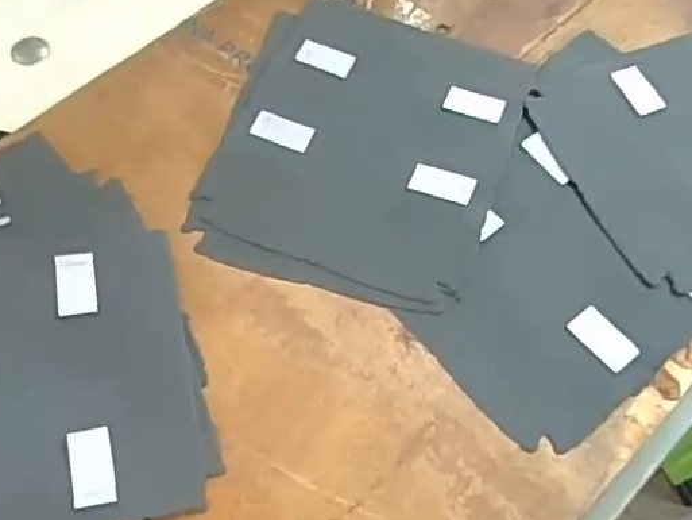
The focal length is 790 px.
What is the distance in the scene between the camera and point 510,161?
0.494m

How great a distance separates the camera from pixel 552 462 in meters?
0.403

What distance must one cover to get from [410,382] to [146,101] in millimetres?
244

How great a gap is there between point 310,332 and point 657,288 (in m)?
0.198

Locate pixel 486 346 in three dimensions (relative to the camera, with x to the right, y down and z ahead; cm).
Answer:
(7.7, 4.8, 43.5)

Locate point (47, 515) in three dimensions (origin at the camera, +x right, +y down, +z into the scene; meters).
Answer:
(-0.142, 0.122, 0.366)

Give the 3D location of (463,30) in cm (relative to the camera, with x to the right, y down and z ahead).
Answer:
(8.1, -15.8, 56.4)

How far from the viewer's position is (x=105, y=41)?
0.539 m

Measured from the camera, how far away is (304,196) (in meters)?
0.478

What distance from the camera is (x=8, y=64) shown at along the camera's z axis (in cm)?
52.9

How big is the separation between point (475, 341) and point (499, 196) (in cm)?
9.6

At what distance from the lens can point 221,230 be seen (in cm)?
46.2

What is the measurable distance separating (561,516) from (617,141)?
0.799 feet

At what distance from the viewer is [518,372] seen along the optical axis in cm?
42.9

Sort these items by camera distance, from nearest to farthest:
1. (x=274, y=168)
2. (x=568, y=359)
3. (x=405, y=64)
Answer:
1. (x=568, y=359)
2. (x=274, y=168)
3. (x=405, y=64)

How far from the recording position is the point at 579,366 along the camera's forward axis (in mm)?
430

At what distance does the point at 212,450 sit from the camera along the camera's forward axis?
0.395 m

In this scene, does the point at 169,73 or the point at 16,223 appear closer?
the point at 16,223

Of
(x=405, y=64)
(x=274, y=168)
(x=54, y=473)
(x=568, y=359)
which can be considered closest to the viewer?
(x=54, y=473)

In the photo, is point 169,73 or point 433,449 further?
point 169,73

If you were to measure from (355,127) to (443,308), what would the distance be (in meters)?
0.133

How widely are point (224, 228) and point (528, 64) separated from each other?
24.0cm

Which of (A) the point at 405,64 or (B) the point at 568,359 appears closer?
(B) the point at 568,359
